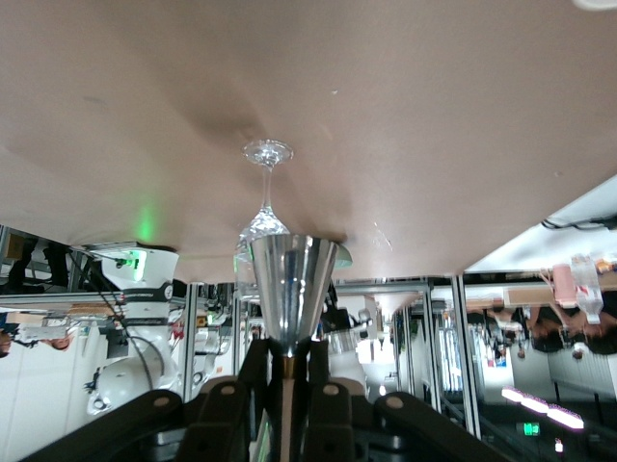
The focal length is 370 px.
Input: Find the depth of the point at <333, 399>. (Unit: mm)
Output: Roughly 113 millimetres
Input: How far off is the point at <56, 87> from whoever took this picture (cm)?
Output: Roughly 36.1 centimetres
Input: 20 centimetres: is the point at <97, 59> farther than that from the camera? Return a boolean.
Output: True
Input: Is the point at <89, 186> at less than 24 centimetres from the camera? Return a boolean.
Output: False
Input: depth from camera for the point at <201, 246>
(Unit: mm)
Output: Roughly 1030 millimetres
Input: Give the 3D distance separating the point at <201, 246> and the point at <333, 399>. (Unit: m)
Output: Roughly 0.968 metres
